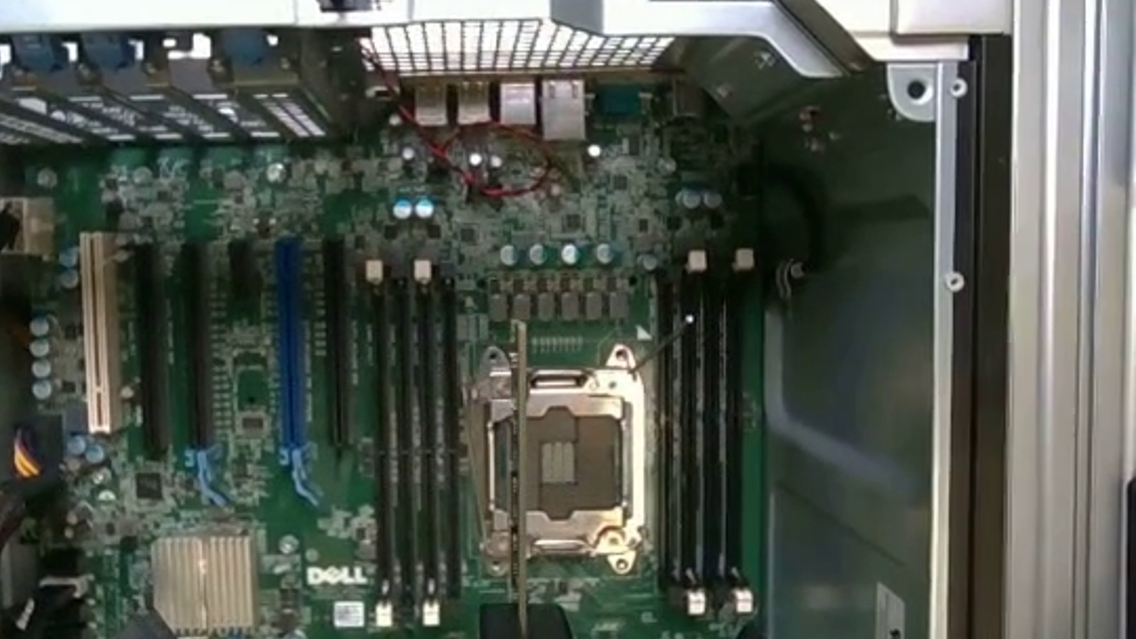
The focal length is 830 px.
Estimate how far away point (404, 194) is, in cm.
36.3
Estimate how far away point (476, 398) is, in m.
0.365
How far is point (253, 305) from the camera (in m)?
0.365
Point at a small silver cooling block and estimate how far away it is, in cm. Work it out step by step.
Position in the image: (203, 583)
Edge pixels: (201, 532), (207, 635)
Size in pixels = √((207 − 201)² + (635 − 532)²) = 103 px
True size ≈ 4.6 cm
Distance = focal length × true size / size in pixels = 830 × 4.6 / 103 = 37.1 cm
